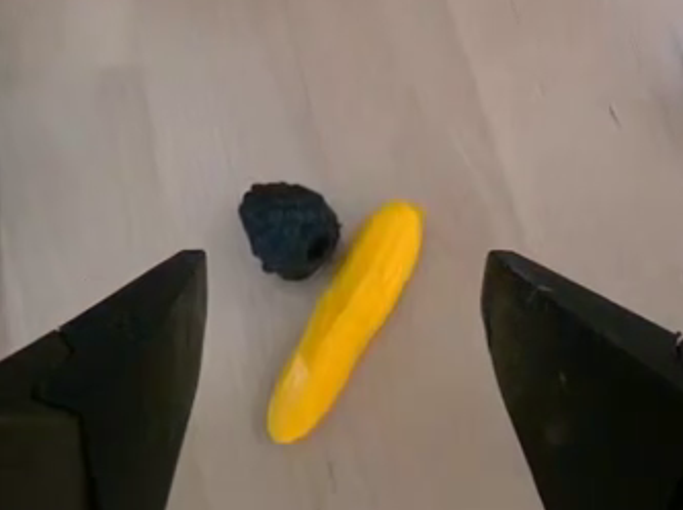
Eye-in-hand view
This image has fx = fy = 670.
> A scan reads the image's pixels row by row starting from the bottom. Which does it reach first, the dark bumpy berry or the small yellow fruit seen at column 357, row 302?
the small yellow fruit
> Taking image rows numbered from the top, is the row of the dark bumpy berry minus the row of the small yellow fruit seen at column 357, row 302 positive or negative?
negative
